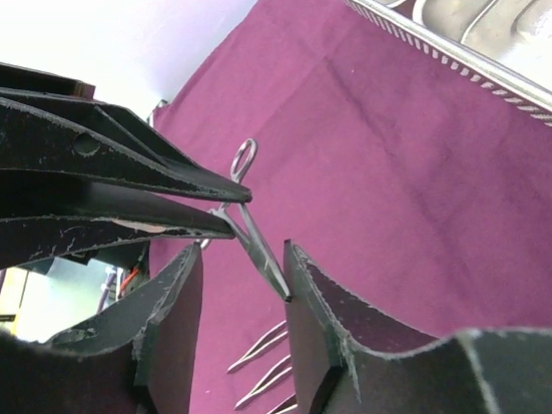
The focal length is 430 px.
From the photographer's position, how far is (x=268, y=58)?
50.8 cm

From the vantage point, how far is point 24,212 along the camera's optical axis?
0.467 ft

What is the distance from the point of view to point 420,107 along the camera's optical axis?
1.022 feet

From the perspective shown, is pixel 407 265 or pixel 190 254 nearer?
pixel 190 254

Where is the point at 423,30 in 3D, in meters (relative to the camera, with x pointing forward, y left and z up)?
(0.243, -0.081, 0.097)

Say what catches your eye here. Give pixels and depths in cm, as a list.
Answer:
- slim metal forceps (255, 241): 17.5 cm

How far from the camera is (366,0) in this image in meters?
0.294

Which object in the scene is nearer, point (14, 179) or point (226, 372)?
point (14, 179)

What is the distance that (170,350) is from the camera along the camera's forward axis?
8.7cm

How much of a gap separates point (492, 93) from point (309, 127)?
0.532 ft

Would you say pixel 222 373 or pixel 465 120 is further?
pixel 222 373

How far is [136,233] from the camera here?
0.173 m

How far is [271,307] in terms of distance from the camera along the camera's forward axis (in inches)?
13.54

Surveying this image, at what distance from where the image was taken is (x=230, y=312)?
38.0 centimetres

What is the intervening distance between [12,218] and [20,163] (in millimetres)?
19

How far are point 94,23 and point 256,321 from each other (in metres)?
0.533

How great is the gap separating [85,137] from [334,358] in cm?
11.9

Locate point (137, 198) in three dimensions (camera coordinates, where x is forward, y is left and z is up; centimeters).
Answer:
(18.3, 6.0, 0.3)
